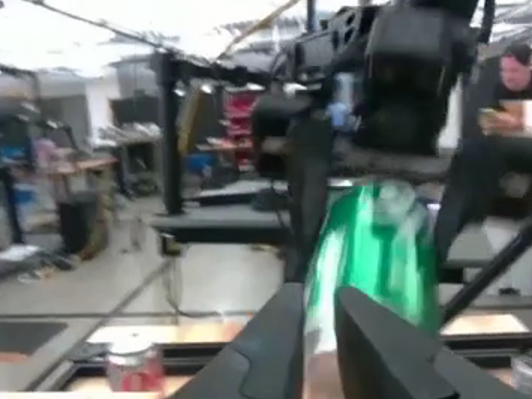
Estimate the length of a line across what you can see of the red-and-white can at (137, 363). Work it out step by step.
True size ~ 6.4 cm
Edge pixels: (107, 363), (162, 363)
Apparent size = 162 - 107 = 55 px
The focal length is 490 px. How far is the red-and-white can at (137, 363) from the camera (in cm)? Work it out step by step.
Distance from the camera = focal length * true size / apparent size = 490 * 6.4 / 55 = 57.0 cm
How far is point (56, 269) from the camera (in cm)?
429.1
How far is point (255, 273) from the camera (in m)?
3.71
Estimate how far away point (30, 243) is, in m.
4.58
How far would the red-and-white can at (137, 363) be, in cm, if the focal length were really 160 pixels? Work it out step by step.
Distance from the camera = focal length * true size / apparent size = 160 * 6.4 / 55 = 18.6 cm
